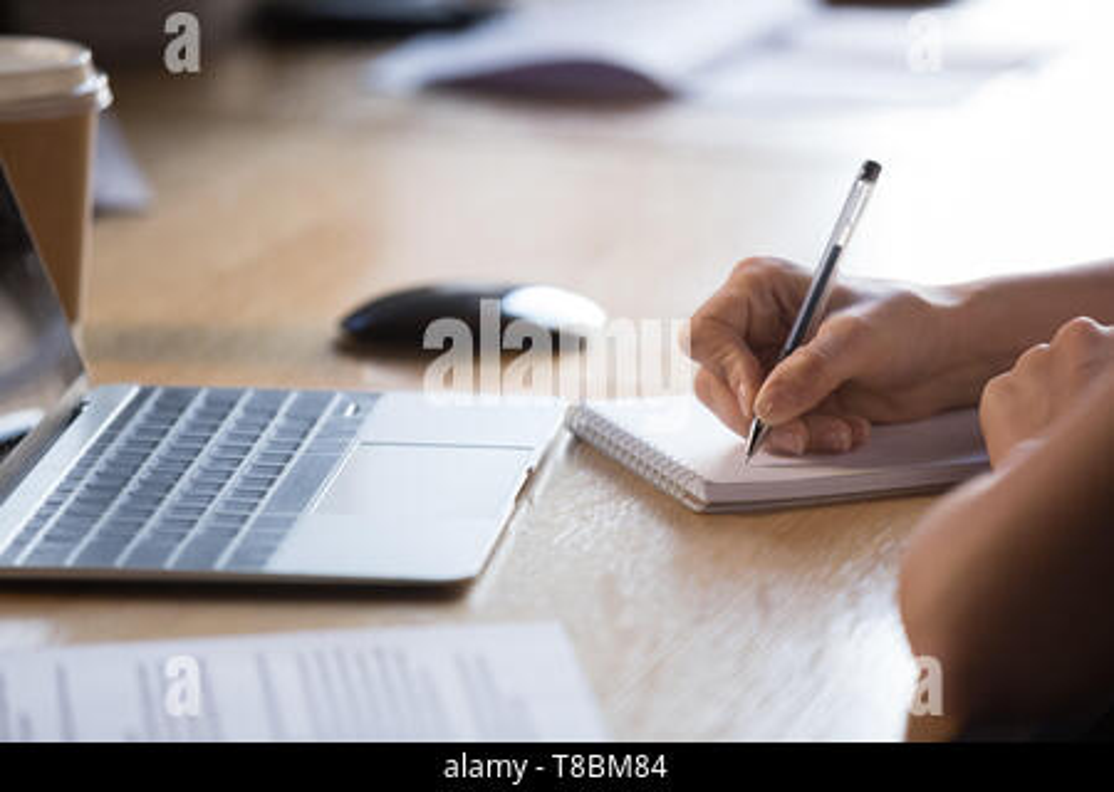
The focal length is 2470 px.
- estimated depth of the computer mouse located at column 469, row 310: 1.204 m
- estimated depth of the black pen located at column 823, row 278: 1.038 m
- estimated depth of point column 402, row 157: 1.622 m
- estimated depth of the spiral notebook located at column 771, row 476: 1.001 m
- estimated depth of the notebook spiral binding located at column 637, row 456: 1.034 m
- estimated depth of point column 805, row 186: 1.531 m
